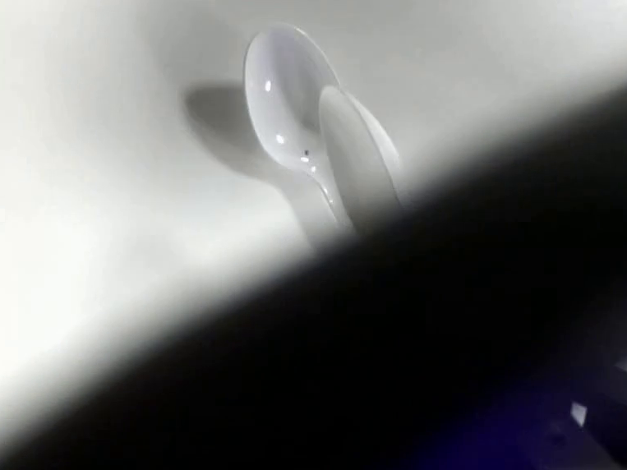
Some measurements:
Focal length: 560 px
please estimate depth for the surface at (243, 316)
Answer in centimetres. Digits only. 21.8
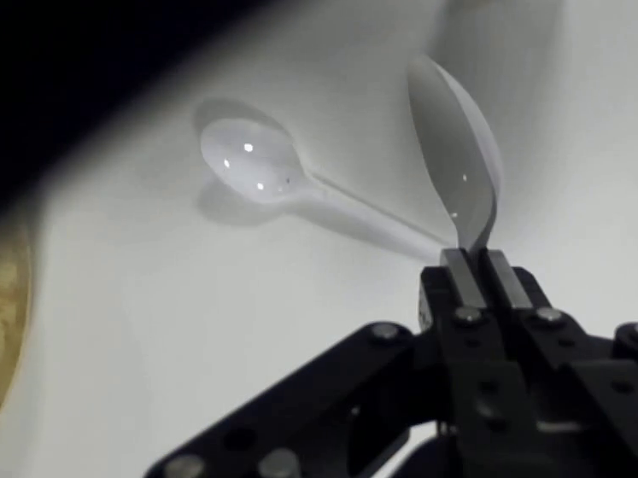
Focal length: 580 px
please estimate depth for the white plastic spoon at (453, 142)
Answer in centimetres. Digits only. 17.3
